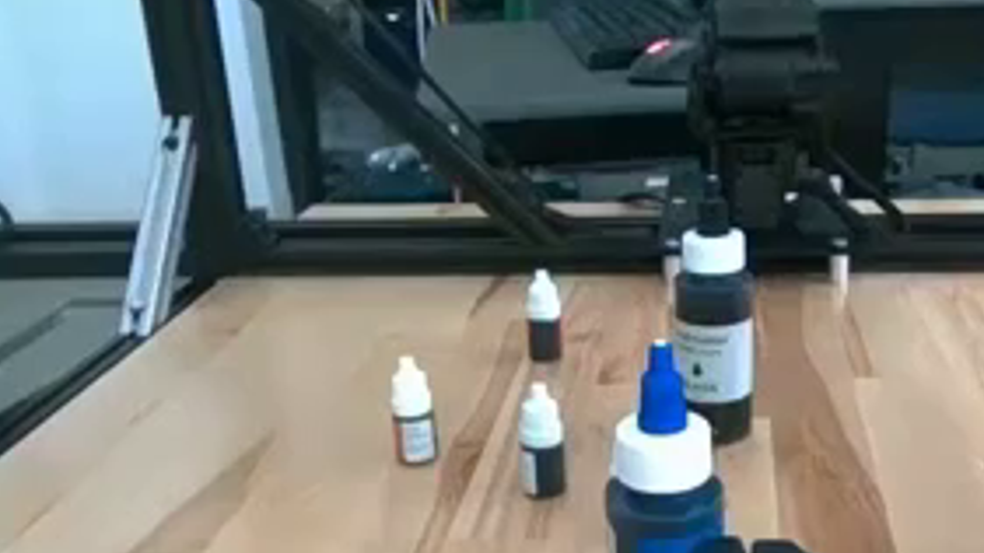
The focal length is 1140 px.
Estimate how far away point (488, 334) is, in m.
0.664
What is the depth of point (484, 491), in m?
0.490
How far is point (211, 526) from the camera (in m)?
0.467
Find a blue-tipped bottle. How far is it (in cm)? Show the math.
Position in the image: (667, 491)
Endpoints: (605, 488), (721, 480)
Apparent size = sqrt((721 - 605)**2 + (488 - 480)**2) = 116 px
Physical size ~ 3.3 cm
Depth = focal length * physical size / apparent size = 1140 * 3.3 / 116 = 32.4 cm
